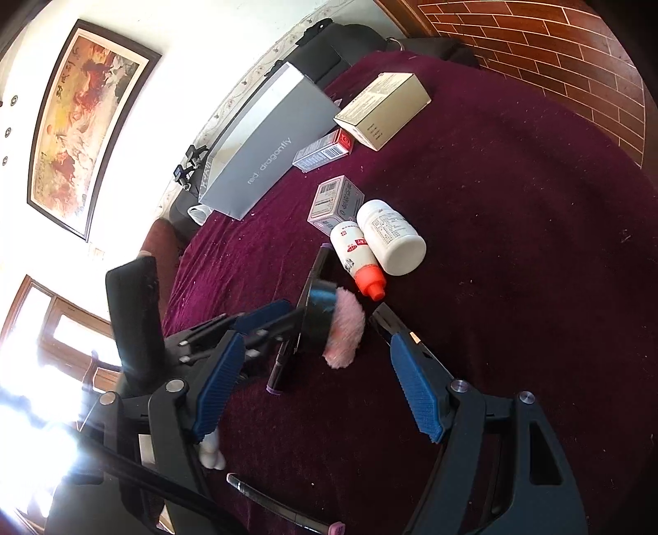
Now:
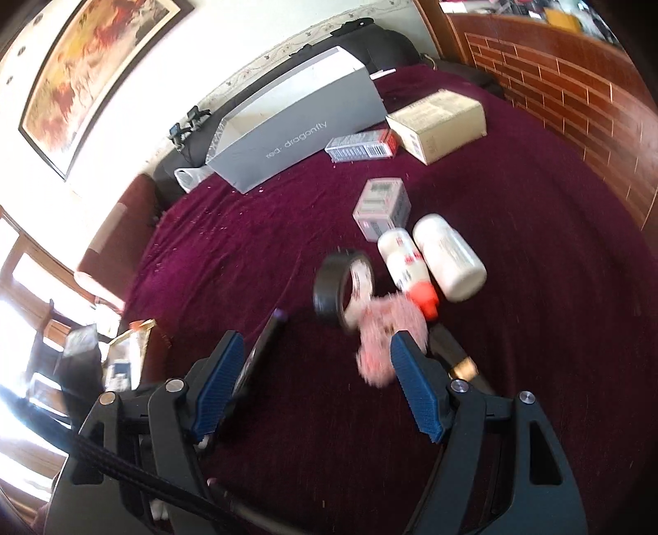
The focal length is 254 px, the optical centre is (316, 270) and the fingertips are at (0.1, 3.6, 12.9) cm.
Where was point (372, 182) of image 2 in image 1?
[322, 185]
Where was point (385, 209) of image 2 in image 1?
[330, 207]
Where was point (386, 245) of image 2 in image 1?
[334, 239]
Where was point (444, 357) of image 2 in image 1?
[388, 330]
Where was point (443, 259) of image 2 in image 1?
[377, 240]
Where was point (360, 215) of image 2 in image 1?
[313, 217]
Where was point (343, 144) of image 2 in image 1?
[305, 155]
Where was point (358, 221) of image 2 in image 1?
[314, 224]
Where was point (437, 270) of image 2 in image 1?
[376, 251]
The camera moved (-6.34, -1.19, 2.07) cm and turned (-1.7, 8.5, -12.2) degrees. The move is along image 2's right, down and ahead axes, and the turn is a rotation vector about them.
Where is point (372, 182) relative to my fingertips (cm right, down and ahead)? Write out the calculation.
Match in image 1: (322, 185)
Lens distortion: small
Corrected for the turn = (322, 185) rotated by (1.7, -8.5, 12.2) degrees = (303, 176)
Shift in x = 303 − 372 = -69 px
Pixels from centre = 303 − 316 = -13 px
Depth = (focal length × move right − pixels from centre × move ahead) / shift = (254 × (-6.34) − (-13) × 2.07) / (-69) = (-1610.36 − (-26.91)) / (-69) = -1583.45 / (-69) = 22.9 cm
Right of the camera ≈ 5.3 cm
Down from the camera ≈ -8.4 cm
Offset = (right, down, depth) − fingertips = (5.3, -8.4, 22.9) − (0.1, 3.6, 12.9) = (5.2, -12.0, 10.0) cm
Would the fingertips close on that exact spot? no
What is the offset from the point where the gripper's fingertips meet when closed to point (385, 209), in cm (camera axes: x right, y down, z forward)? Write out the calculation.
Match in image 1: (330, 207)
Lens distortion: small
Corrected for the turn = (330, 207) rotated by (1.7, -8.5, 12.2) degrees = (306, 199)
Shift in x = 306 − 385 = -79 px
Pixels from centre = 306 − 316 = -10 px
Depth = (focal length × move right − pixels from centre × move ahead) / shift = (254 × (-6.34) − (-10) × 2.07) / (-79) = (-1610.36 − (-20.7)) / (-79) = -1589.66 / (-79) = 20.1 cm
Right of the camera ≈ 5.7 cm
Down from the camera ≈ -5.1 cm
Offset = (right, down, depth) − fingertips = (5.7, -5.1, 20.1) − (0.1, 3.6, 12.9) = (5.6, -8.7, 7.2) cm
Would the fingertips close on that exact spot? no
